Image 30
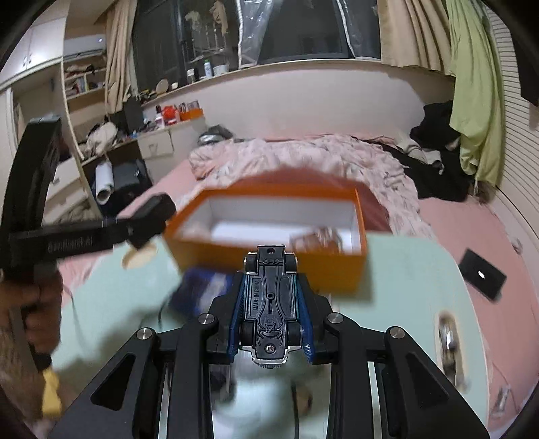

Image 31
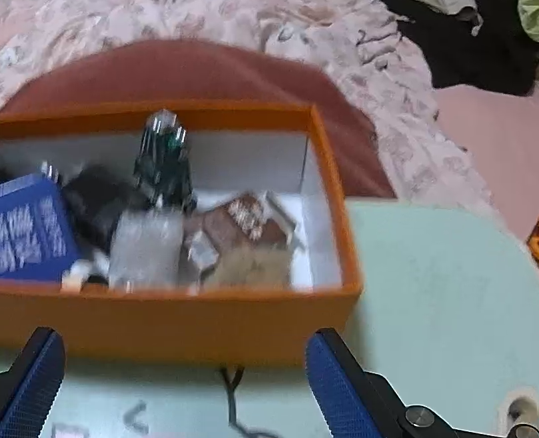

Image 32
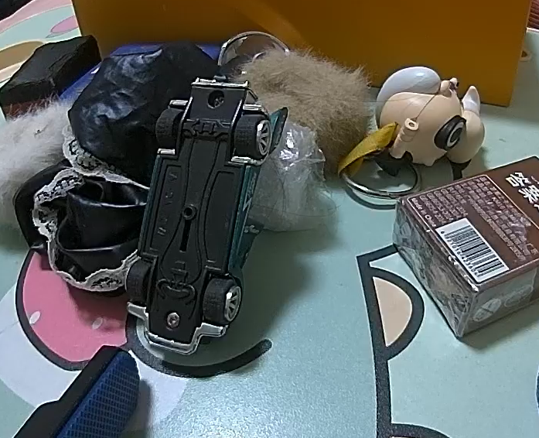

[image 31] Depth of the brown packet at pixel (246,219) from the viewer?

About 21 cm.

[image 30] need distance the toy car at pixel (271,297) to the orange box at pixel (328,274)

Close to 11 cm.

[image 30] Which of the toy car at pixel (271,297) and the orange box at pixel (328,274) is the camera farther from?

It would be the orange box.

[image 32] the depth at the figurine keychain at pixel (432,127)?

About 15 cm.

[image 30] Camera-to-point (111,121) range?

That's 131 cm.

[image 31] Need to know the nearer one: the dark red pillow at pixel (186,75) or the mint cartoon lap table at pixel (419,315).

The nearer one is the mint cartoon lap table.

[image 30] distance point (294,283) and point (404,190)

Roughly 74 cm.

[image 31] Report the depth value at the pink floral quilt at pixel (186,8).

45 cm.

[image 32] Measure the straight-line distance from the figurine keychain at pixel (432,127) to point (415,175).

Straight line: 2 cm.

